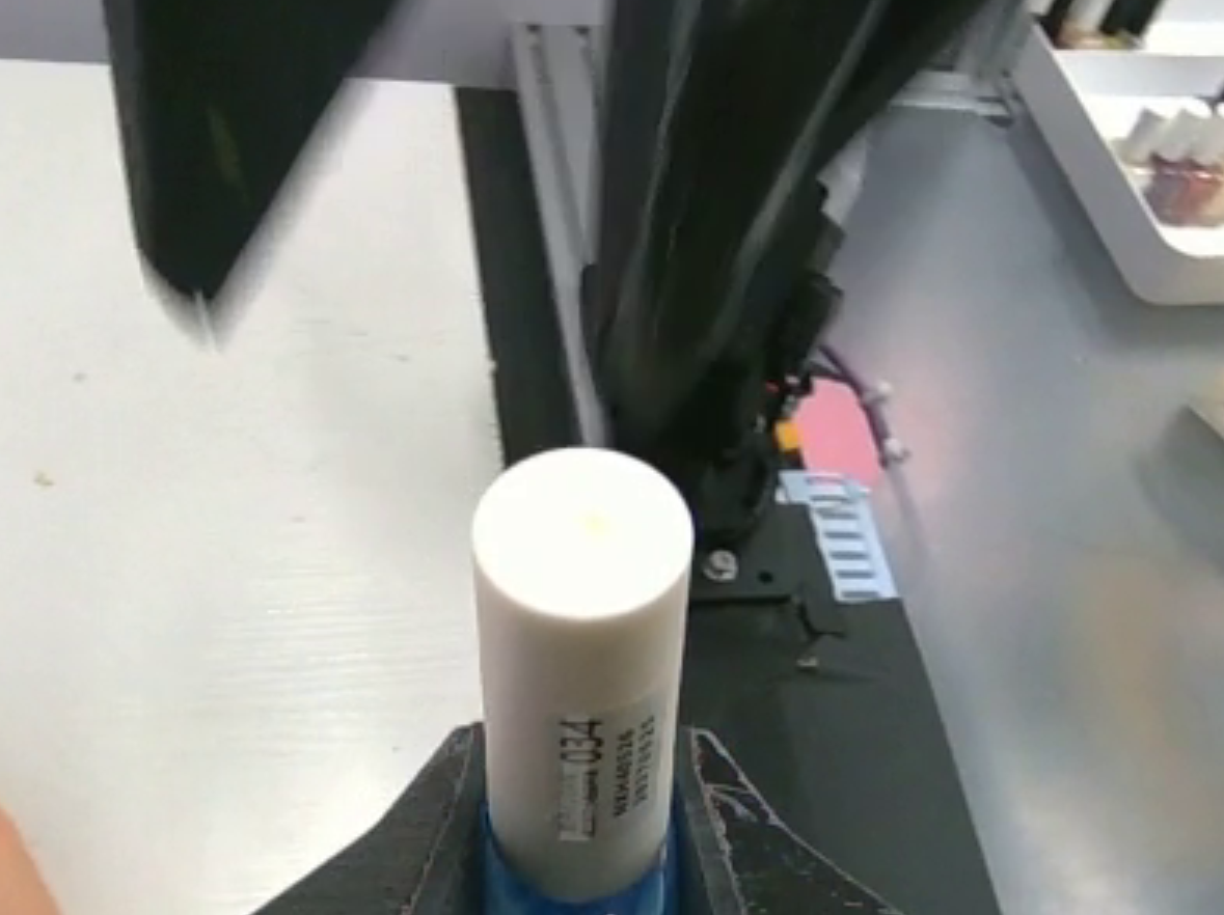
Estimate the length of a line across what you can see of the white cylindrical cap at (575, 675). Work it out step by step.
True size ≈ 1.4 cm
Edge pixels: (481, 675), (677, 675)
Size in pixels = 677 - 481 = 196 px
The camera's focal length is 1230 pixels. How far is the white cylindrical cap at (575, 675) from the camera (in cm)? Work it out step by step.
Depth = focal length * true size / size in pixels = 1230 * 1.4 / 196 = 8.8 cm
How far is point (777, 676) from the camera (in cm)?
50.3
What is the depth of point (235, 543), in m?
0.498
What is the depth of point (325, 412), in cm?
54.2
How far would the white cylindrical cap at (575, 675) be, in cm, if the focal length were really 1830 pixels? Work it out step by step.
Depth = focal length * true size / size in pixels = 1830 * 1.4 / 196 = 13.1 cm
